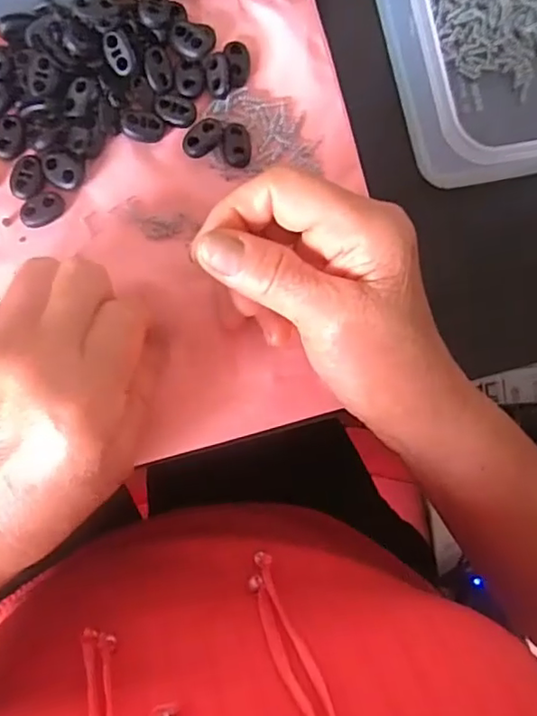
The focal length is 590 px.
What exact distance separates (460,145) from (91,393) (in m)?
0.193

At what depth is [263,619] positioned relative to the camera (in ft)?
0.863

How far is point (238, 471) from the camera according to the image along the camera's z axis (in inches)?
22.56

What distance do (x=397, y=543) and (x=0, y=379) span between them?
1.395ft

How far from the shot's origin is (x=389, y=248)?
8.60 inches

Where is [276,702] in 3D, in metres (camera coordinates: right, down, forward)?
(0.003, 0.134, 0.223)

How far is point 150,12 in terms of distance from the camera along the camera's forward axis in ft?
0.941

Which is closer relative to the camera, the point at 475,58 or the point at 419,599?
the point at 419,599

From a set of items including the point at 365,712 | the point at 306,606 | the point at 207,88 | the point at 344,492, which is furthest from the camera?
the point at 344,492

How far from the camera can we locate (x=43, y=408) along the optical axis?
0.205 m

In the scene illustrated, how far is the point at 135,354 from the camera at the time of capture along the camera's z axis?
23.9cm

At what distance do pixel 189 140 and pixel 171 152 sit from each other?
11mm

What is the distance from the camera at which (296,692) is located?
0.225 m

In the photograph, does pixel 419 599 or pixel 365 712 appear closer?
pixel 365 712

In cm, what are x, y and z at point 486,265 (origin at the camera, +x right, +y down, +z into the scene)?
(12.2, -5.2, 33.4)

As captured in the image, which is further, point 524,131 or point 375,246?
point 524,131

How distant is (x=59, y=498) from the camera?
0.717 ft

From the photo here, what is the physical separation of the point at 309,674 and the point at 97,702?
0.085 metres

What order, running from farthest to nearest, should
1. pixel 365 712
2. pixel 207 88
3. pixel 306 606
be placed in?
pixel 207 88
pixel 306 606
pixel 365 712

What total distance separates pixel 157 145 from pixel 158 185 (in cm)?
2.0

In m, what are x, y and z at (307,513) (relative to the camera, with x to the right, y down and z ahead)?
(0.026, 0.105, 0.392)

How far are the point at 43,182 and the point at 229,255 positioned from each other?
0.117 meters

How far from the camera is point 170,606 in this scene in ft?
0.930
